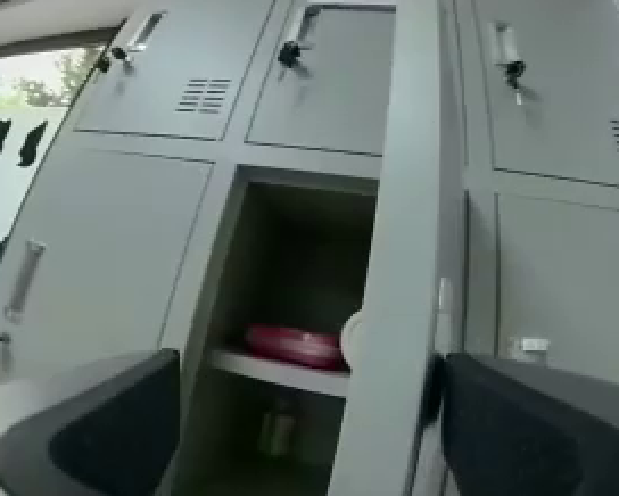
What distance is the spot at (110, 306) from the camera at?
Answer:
Around 35.1cm
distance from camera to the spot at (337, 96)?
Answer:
Around 39.4cm
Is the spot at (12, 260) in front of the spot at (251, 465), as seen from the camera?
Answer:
Yep
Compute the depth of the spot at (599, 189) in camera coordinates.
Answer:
Around 32.0cm
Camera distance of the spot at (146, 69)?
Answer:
Around 45.2cm
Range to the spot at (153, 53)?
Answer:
Around 46.0cm
